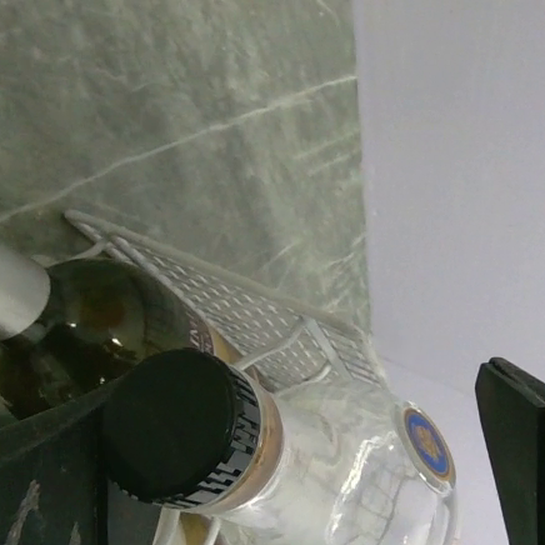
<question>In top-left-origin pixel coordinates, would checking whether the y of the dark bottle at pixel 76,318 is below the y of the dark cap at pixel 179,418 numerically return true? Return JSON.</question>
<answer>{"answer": "yes"}</answer>
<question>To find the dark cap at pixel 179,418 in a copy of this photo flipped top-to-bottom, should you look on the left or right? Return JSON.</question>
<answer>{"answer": "left"}</answer>
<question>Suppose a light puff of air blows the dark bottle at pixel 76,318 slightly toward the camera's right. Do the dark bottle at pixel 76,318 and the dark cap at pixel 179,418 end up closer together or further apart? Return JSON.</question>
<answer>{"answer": "closer together"}</answer>
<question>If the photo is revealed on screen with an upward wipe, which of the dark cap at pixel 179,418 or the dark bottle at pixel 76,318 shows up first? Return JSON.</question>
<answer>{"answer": "the dark cap"}</answer>
